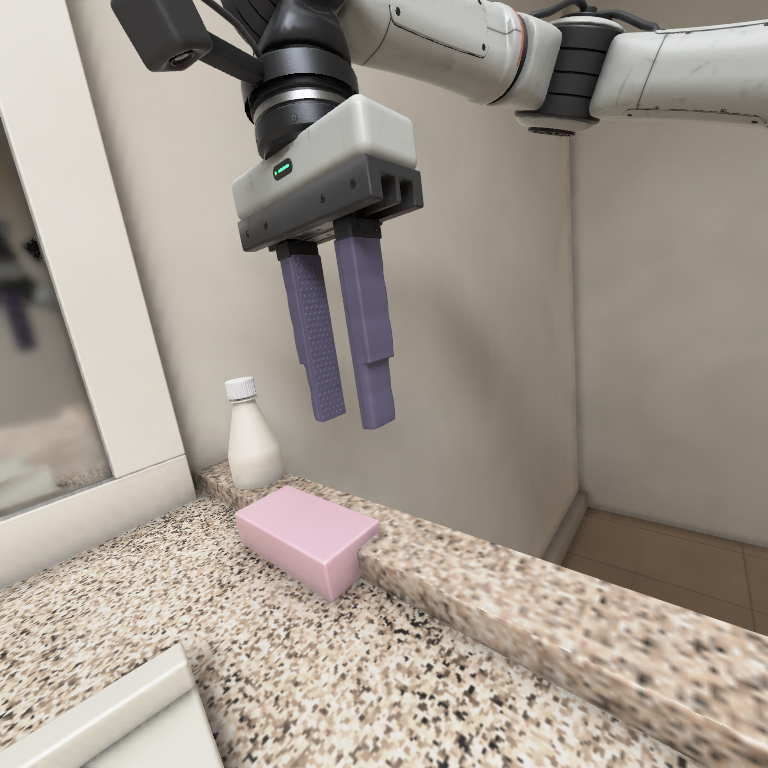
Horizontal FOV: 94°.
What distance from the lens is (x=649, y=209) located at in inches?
52.29

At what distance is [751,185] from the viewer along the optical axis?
3.785ft

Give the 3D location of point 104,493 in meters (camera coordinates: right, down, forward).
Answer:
(-0.246, 0.096, 0.314)

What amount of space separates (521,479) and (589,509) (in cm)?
83.4

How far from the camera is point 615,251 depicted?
4.674ft

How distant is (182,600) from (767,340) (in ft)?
5.79

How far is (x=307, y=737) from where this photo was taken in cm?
14.6

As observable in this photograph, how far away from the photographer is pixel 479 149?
867 millimetres

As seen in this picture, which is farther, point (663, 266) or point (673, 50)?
point (663, 266)

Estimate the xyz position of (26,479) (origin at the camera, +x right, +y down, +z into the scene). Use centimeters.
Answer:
(-28.4, 7.6, 28.4)

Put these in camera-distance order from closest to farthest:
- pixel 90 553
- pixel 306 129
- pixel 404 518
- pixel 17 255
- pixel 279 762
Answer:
pixel 279 762 → pixel 306 129 → pixel 404 518 → pixel 17 255 → pixel 90 553

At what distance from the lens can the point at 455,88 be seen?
0.994 feet

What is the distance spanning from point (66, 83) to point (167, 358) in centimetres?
23.2

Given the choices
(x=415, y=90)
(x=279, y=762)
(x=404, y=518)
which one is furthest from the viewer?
(x=415, y=90)

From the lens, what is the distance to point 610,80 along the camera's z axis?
317mm

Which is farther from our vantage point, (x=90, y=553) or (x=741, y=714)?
(x=90, y=553)

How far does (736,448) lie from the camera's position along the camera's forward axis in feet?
4.37

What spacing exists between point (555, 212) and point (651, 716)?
1.52 m

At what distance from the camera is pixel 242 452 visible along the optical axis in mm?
328

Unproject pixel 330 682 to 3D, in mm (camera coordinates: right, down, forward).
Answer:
(-25, 139, 167)

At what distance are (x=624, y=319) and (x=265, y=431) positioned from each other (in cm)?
159.8

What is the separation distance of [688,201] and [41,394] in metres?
1.78
